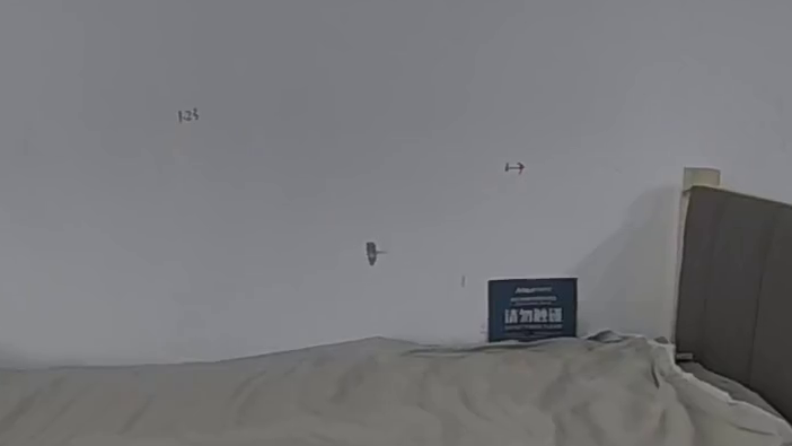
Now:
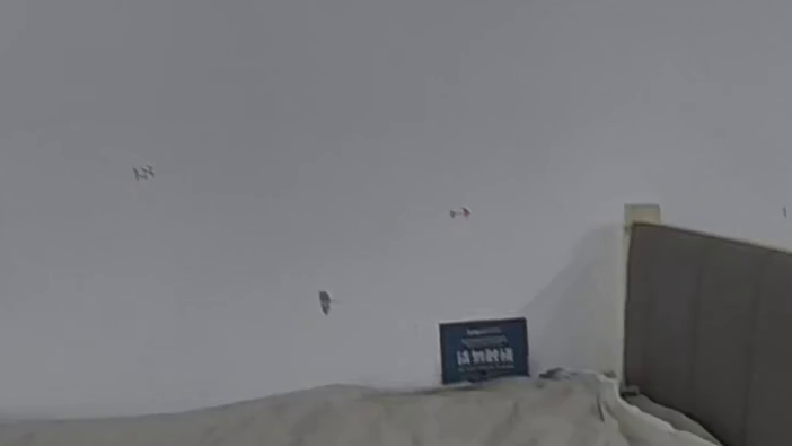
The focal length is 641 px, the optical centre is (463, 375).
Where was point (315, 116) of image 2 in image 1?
[368, 63]
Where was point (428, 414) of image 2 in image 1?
[476, 372]
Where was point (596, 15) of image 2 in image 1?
out of view
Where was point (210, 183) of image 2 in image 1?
[257, 127]
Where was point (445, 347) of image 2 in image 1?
[493, 304]
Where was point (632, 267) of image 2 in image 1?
[689, 231]
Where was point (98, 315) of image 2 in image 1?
[136, 260]
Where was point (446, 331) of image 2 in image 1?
[495, 288]
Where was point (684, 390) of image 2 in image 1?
[741, 358]
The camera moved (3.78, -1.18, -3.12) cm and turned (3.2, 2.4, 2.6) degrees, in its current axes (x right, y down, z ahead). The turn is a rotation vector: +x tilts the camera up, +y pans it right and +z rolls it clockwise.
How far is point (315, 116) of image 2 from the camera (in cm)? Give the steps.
Same point in image 1: (368, 63)
Lens distortion: too large to triangulate
Estimated depth: about 112.5 cm
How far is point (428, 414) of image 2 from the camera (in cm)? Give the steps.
Same point in image 1: (476, 372)
Lens distortion: small
Without the rotation = (476, 372) rotated by (-3.2, -2.4, -2.6) degrees = (450, 408)
Parallax in x = 450 - 428 = 22 px
Pixels from centre = 450 - 463 = -13 px
Depth = (focal length * move right - pixels from centre * move ahead) / parallax = (641 * 3.78 - (-13) * (-3.12)) / 22 = (2422.98 - 40.56) / 22 = 2382.42 / 22 = 108.3 cm
